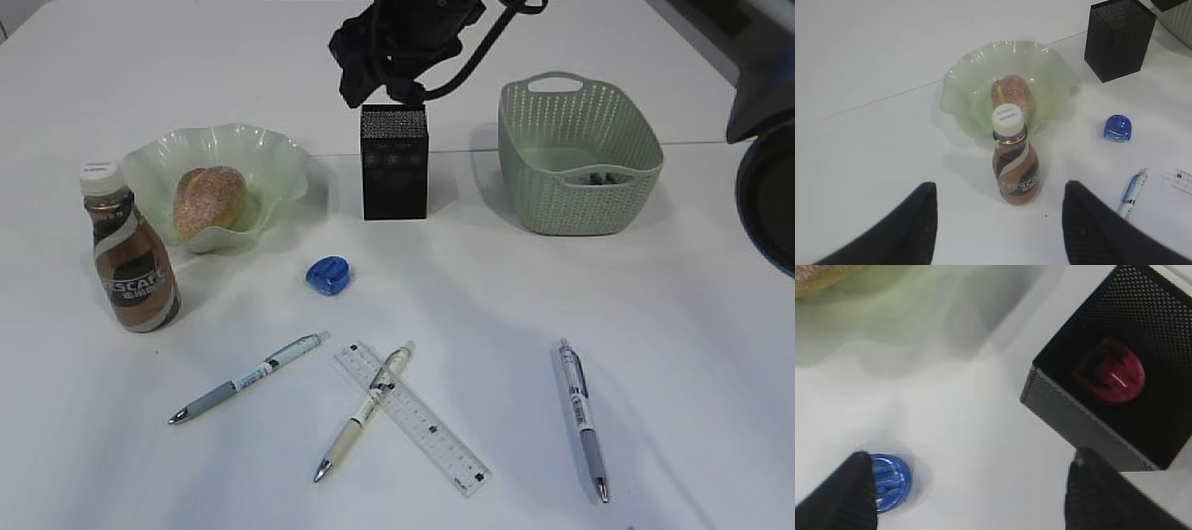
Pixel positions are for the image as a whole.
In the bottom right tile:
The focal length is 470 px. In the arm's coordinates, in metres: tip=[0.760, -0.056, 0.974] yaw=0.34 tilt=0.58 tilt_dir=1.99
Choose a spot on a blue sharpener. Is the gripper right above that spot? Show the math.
Blue sharpener: at (891, 481)
Spot straight below the gripper: (979, 447)
Gap right in the image ~ -0.055 m
Gap up in the image ~ -0.020 m
Image right, in the arm's axes = (cos(yaw), sin(yaw)) = (cos(0.34), sin(0.34)) = (0.943, 0.333)
Image up, in the arm's axes = (-sin(yaw), cos(yaw)) = (-0.333, 0.943)
Move = gap right * image right + gap up * image up = -0.055 * (0.943, 0.333) + (-0.020) * (-0.333, 0.943) = (-0.045, -0.037) m
Goal = tip + move = (0.760, -0.056) + (-0.045, -0.037) = (0.715, -0.093) m
Distance to move = sqrt((-0.045)**2 + (-0.037)**2) = 0.058 m
Lined up (within 0.02 m)? 0.058 >= 0.02, so no
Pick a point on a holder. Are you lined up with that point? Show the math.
Holder: at (1187, 336)
Spot straight below the gripper: (979, 447)
Gap right in the image ~ 0.104 m
Gap up in the image ~ 0.054 m
Image right, in the arm's axes = (cos(yaw), sin(yaw)) = (cos(0.34), sin(0.34)) = (0.943, 0.333)
Image up, in the arm's axes = (-sin(yaw), cos(yaw)) = (-0.333, 0.943)
Move = gap right * image right + gap up * image up = 0.104 * (0.943, 0.333) + 0.054 * (-0.333, 0.943) = (0.080, 0.086) m
Goal = tip + move = (0.760, -0.056) + (0.080, 0.086) = (0.840, 0.030) m
Distance to move = sqrt(0.080**2 + 0.086**2) = 0.117 m
Lined up (within 0.02 m)? 0.117 >= 0.02, so no
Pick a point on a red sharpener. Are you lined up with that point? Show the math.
Red sharpener: at (1110, 369)
Spot straight below the gripper: (979, 447)
Gap right in the image ~ 0.082 m
Gap up in the image ~ 0.047 m
Image right, in the arm's axes = (cos(yaw), sin(yaw)) = (cos(0.34), sin(0.34)) = (0.943, 0.333)
Image up, in the arm's axes = (-sin(yaw), cos(yaw)) = (-0.333, 0.943)
Move = gap right * image right + gap up * image up = 0.082 * (0.943, 0.333) + 0.047 * (-0.333, 0.943) = (0.062, 0.072) m
Goal = tip + move = (0.760, -0.056) + (0.062, 0.072) = (0.822, 0.016) m
Distance to move = sqrt(0.062**2 + 0.072**2) = 0.095 m
Lined up (within 0.02 m)? 0.095 >= 0.02, so no
